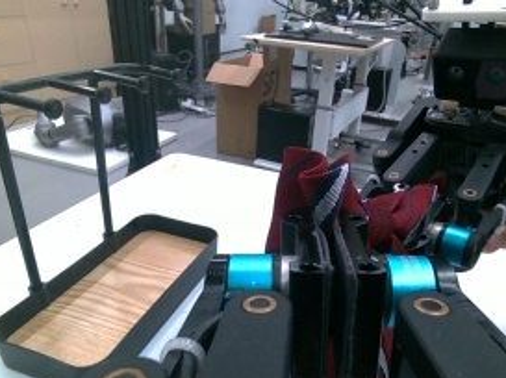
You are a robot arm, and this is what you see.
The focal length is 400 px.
<question>What's the real length of the tray, longest dimension? Tell me briefly.</question>
<answer>The span of the tray along its longest direction is 206 millimeters.</answer>
